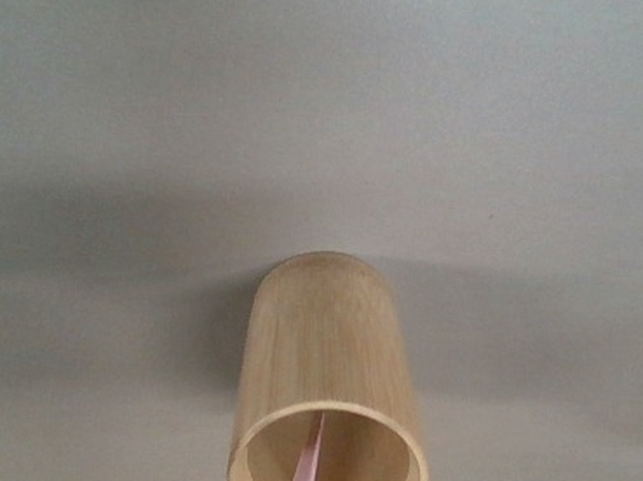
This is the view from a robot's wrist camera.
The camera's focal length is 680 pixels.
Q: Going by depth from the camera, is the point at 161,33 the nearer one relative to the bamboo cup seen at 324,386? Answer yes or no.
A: No.
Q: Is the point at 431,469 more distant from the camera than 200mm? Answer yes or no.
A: Yes.
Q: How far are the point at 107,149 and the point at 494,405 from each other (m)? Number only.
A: 0.258
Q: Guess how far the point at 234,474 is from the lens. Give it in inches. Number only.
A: 9.7
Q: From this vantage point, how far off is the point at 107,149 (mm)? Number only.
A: 326
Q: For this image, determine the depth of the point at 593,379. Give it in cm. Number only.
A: 38.6
